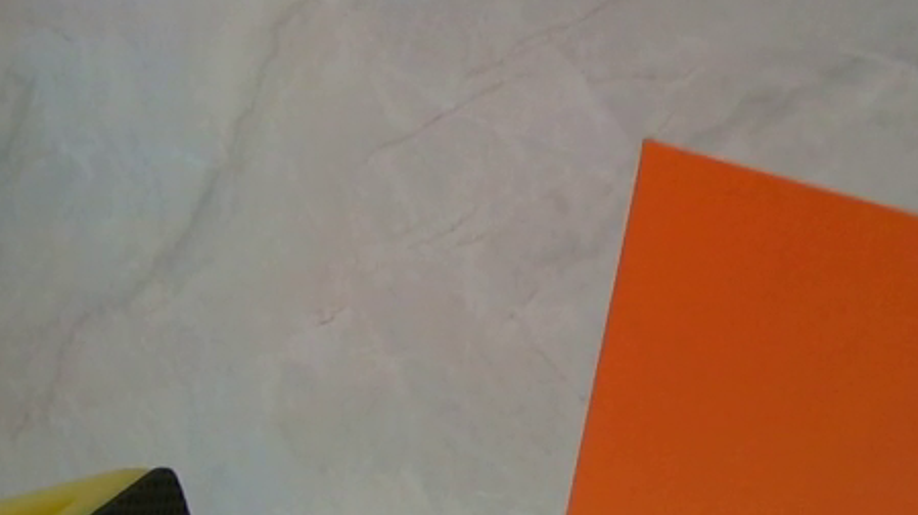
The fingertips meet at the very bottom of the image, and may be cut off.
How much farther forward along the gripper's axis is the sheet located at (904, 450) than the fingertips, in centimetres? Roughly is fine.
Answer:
6 cm
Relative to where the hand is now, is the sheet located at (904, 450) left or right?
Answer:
Right
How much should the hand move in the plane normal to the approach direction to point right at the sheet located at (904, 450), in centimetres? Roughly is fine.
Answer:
Right by 7 cm / down by 5 cm
